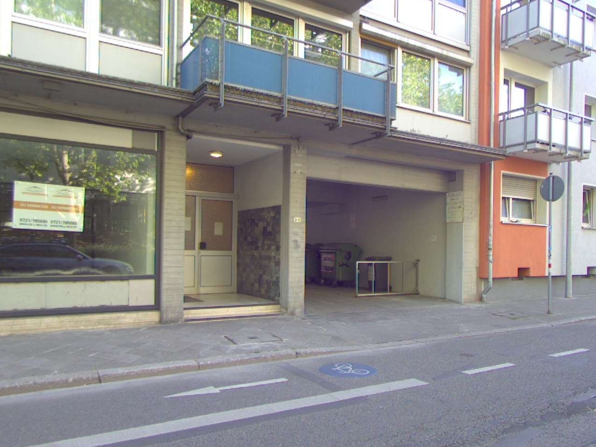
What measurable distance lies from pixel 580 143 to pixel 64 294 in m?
13.2

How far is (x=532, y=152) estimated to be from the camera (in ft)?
42.5

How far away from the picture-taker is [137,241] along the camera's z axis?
8983mm

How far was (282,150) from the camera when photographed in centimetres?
964

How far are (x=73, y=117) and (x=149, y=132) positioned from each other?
121cm

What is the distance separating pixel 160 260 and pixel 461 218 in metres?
7.88

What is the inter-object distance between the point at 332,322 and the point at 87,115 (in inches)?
216

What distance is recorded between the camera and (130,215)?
31.4ft

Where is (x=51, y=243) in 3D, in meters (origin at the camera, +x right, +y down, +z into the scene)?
(-10.55, 0.82, 19.54)

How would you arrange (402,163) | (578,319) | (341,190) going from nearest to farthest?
(578,319), (402,163), (341,190)

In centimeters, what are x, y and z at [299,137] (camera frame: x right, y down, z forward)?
(2, -172, 968)

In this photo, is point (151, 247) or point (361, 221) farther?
point (361, 221)

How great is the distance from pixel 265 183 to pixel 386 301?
13.1 ft

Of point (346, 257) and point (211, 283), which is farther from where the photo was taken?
point (346, 257)

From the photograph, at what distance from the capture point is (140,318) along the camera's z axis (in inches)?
312

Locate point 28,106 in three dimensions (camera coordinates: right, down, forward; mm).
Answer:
(-4195, -1740, 7188)

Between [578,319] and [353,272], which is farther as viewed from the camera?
[353,272]

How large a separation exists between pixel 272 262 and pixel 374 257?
4.08 m

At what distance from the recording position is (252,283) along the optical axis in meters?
11.3

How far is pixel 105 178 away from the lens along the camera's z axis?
39.0 feet

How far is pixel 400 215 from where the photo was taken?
14293mm

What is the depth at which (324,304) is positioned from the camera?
33.9 ft

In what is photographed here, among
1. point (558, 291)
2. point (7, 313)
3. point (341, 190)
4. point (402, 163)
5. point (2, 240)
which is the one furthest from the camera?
point (2, 240)
